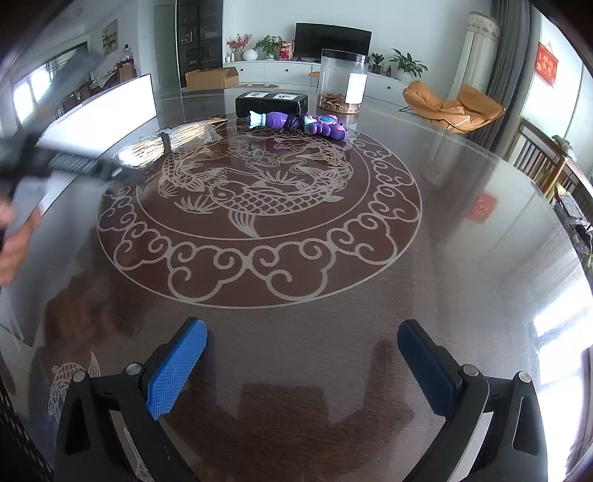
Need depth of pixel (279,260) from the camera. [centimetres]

around 14.8 centimetres

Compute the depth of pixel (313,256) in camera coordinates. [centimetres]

around 15.2 centimetres

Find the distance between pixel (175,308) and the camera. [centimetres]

around 12.1 centimetres

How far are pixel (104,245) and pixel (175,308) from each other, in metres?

around 0.105 metres

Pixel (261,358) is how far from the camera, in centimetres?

around 11.0 centimetres

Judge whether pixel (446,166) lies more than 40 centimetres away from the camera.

no

